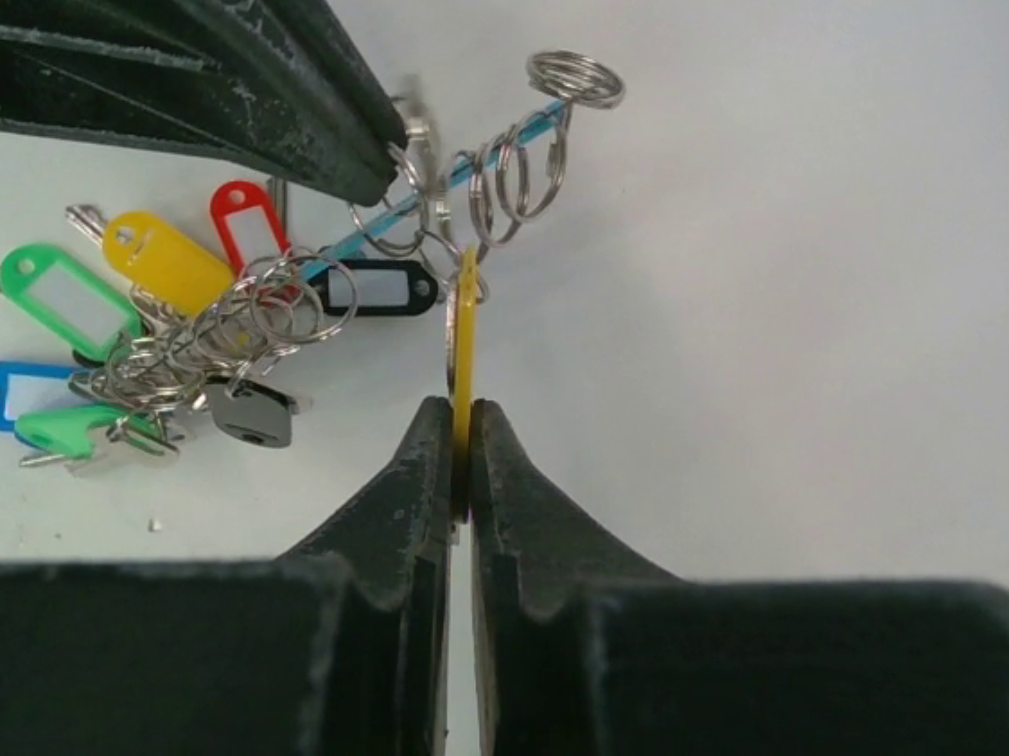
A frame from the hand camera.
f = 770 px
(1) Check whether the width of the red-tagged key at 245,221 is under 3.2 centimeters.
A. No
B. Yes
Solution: B.
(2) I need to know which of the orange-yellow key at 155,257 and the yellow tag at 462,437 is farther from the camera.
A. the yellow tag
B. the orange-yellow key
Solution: B.
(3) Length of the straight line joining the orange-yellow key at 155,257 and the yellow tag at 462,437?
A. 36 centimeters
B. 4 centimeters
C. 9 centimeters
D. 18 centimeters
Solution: D.
